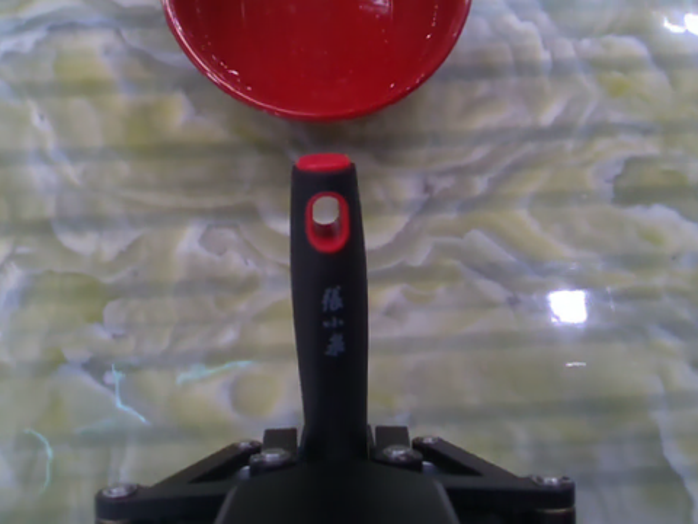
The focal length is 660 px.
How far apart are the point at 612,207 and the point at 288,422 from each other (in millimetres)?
226

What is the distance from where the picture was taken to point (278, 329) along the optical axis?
371mm

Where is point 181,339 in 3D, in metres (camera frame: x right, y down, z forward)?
(-0.094, 0.044, 0.368)

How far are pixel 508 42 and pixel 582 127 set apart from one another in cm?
6.7

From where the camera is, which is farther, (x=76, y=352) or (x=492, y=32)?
(x=492, y=32)

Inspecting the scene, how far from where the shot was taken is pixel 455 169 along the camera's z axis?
386 millimetres

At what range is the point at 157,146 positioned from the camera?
379 millimetres

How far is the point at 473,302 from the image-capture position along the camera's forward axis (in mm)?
378

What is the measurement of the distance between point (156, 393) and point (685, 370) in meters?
0.300

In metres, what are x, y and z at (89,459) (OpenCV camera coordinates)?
(-0.141, 0.107, 0.360)

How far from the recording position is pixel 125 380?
0.365 meters

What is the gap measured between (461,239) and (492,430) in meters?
0.109

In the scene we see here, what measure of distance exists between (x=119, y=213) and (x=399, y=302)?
0.548ft

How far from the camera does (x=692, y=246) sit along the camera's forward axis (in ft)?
1.270

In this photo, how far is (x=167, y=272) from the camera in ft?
1.221

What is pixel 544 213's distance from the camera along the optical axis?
0.385 meters

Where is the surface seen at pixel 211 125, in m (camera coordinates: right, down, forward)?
(-0.080, -0.079, 0.382)

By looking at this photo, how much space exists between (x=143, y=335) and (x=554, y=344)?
0.233 metres

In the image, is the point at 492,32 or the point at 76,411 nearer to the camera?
the point at 76,411

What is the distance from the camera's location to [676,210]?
0.389 meters

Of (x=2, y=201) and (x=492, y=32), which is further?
(x=492, y=32)
